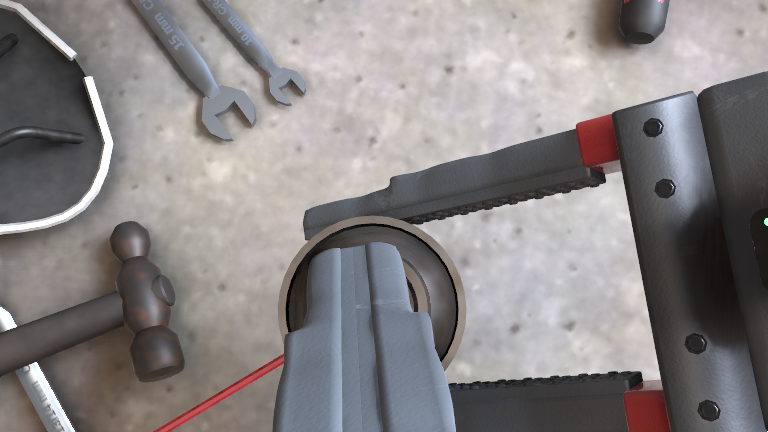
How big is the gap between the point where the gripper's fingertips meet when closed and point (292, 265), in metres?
0.04

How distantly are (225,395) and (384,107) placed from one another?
0.28 m

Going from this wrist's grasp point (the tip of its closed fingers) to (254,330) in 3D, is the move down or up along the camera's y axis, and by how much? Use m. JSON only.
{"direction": "down", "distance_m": 0.053}

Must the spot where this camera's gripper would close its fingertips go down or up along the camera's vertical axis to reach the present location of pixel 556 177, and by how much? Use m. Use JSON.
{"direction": "up", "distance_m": 0.026}

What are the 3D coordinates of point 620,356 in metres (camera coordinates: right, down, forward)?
(0.138, 0.082, 0.401)

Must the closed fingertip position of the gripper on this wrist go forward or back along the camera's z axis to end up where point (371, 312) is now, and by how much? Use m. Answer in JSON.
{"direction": "back", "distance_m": 0.037}

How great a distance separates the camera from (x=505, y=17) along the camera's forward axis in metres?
0.43

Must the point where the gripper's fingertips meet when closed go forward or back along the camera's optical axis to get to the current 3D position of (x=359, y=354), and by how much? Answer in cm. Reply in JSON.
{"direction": "back", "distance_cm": 4.9}

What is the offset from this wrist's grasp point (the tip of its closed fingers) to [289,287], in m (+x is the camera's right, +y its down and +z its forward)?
(-0.021, 0.006, 0.032)

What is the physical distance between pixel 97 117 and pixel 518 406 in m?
0.31

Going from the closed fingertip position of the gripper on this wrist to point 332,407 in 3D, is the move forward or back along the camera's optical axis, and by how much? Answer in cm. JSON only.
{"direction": "back", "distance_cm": 6.3}

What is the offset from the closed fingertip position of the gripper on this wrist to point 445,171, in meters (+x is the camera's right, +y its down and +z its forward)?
(0.025, -0.028, 0.040)

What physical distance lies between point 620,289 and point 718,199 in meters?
0.26

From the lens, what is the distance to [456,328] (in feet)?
0.65

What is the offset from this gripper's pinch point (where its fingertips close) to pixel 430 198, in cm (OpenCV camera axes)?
(2.1, -2.0, 4.3)

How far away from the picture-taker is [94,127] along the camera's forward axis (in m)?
0.41

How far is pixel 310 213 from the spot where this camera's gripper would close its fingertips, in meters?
0.07

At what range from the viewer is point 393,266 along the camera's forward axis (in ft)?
0.49

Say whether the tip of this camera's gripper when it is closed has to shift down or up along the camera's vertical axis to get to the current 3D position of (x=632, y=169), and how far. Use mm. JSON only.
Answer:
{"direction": "up", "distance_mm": 26}

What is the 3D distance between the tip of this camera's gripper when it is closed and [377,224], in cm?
3.7
